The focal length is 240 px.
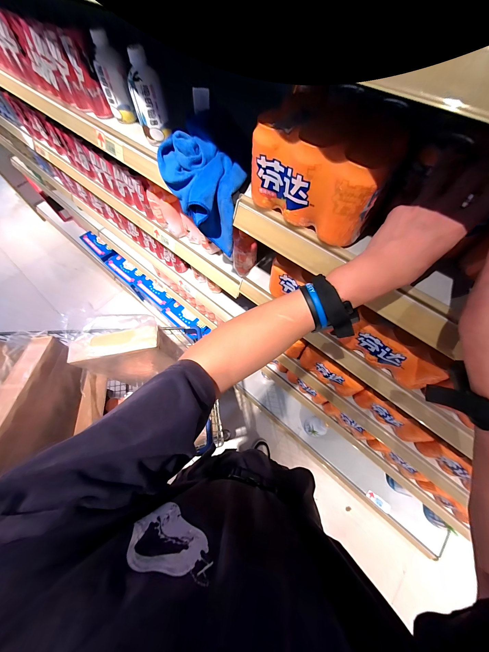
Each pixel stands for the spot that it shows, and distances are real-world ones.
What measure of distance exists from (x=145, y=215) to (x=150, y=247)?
223mm

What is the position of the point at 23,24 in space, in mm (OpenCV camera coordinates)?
(-476, -652, 508)

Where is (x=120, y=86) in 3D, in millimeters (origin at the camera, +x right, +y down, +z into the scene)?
(-278, -535, 525)

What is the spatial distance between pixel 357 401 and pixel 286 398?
0.686 meters

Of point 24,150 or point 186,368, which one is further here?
point 24,150

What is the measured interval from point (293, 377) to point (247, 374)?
738mm

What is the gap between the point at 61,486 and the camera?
17.0 cm

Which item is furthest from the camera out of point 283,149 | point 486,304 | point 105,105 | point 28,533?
point 105,105

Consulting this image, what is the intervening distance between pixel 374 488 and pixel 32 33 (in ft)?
6.332

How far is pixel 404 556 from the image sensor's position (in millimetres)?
1114

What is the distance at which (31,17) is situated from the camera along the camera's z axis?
1.571ft

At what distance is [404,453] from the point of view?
0.714m

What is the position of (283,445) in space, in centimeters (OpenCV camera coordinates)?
(22.8, 69.4, 137.0)

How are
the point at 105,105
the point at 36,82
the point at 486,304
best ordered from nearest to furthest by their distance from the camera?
1. the point at 486,304
2. the point at 105,105
3. the point at 36,82

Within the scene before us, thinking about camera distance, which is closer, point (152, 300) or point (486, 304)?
point (486, 304)

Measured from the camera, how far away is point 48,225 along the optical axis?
6.902 ft

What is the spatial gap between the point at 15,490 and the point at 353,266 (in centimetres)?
35.2

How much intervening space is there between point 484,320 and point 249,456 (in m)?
0.455

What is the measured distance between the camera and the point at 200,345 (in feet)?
1.019

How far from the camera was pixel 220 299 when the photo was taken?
960 millimetres

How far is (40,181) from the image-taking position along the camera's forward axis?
5.376 feet

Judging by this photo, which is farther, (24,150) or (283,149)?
(24,150)

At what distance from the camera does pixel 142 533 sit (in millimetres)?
195
